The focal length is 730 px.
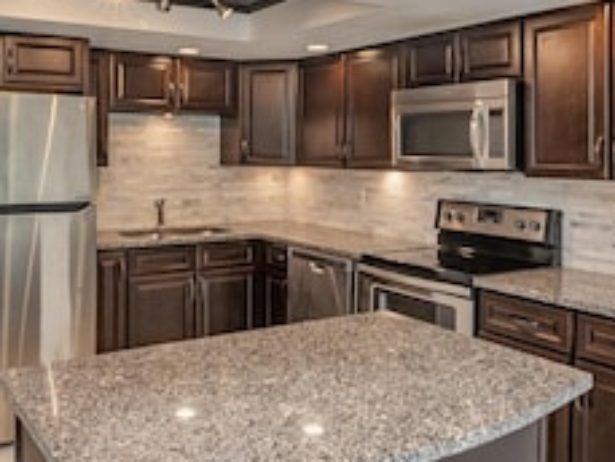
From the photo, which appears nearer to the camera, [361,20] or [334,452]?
[334,452]

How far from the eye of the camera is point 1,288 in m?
3.58

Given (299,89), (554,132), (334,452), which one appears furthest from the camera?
(299,89)

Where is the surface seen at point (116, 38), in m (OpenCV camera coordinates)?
(-1.11, -1.12, 4.04)

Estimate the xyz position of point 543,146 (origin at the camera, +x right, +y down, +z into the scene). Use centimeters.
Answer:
(106, -41, 341)

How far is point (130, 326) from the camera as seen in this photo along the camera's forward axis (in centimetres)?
436

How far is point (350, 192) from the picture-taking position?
508 centimetres

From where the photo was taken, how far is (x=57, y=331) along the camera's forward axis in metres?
3.79

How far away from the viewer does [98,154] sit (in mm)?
4329

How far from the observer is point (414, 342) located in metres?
2.36

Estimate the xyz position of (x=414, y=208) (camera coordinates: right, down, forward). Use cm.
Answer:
(64, -17, 460)

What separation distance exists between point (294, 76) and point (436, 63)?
1.25m

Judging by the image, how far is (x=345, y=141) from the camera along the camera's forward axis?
456 centimetres

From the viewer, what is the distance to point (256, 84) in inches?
196

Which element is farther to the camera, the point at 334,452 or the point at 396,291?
the point at 396,291

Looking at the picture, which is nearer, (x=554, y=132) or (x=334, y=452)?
(x=334, y=452)

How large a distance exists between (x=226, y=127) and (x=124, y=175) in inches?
32.2

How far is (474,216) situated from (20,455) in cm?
276

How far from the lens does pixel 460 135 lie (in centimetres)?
371

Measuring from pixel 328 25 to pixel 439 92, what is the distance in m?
0.67

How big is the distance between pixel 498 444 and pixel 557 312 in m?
1.17

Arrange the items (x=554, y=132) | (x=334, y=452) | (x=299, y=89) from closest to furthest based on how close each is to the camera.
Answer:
(x=334, y=452) → (x=554, y=132) → (x=299, y=89)

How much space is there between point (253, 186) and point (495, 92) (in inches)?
94.4
